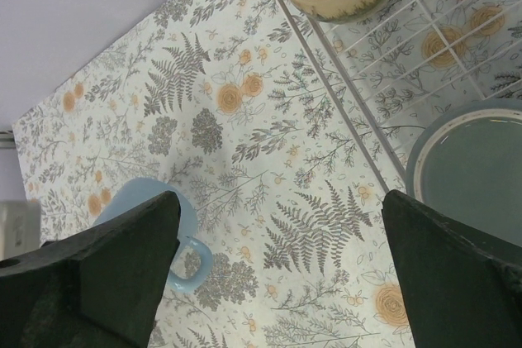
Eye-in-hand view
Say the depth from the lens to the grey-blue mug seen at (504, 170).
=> 20.5 cm
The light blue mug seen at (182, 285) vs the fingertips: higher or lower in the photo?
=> lower
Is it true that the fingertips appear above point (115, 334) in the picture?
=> yes
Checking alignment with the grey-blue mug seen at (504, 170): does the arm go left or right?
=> right
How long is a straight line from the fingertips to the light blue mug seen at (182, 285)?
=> 29.4 cm
